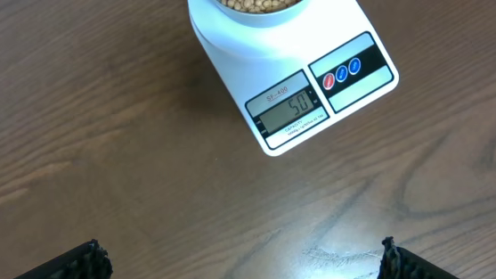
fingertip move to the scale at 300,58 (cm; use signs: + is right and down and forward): (5, -4, 23)
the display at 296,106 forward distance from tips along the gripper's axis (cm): 21
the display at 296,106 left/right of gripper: right
